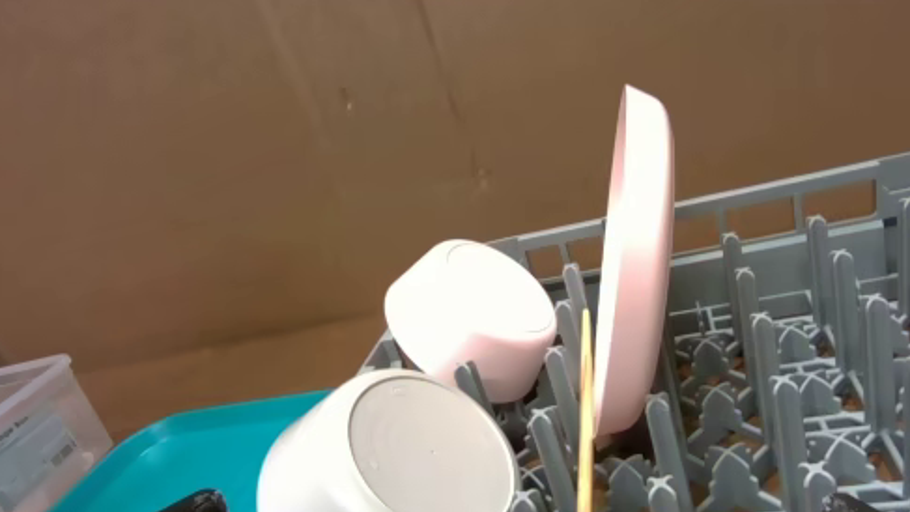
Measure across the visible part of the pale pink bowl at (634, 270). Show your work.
Actual span ~ 15.6 cm
Opposite edges: (620, 430), (651, 95)
Span in the image = sqrt((651 - 620)**2 + (430 - 95)**2) = 336 px
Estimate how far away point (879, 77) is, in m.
0.506
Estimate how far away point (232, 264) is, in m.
0.702
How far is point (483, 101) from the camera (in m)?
0.567
